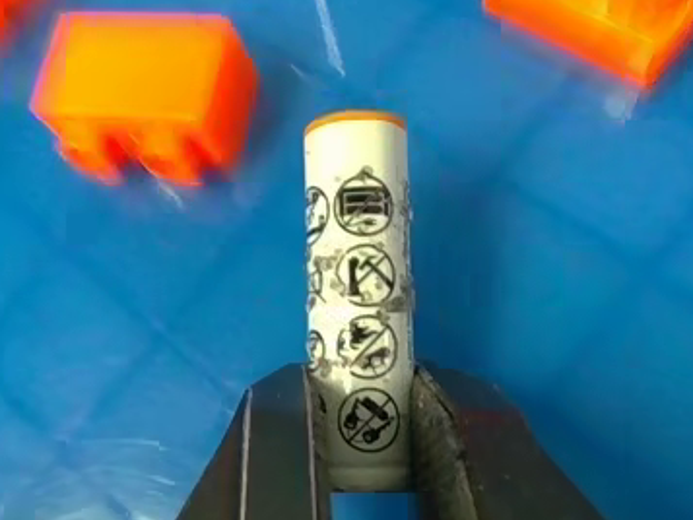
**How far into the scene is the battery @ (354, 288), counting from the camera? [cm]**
9.6 cm

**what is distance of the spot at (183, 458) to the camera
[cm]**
11.8 cm

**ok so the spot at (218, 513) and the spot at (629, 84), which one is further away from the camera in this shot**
The spot at (629, 84)

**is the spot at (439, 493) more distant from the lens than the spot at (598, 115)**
No

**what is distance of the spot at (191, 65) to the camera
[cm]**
12.6 cm

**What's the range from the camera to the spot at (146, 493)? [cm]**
11.7 cm

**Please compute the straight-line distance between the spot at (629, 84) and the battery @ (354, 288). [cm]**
6.3 cm

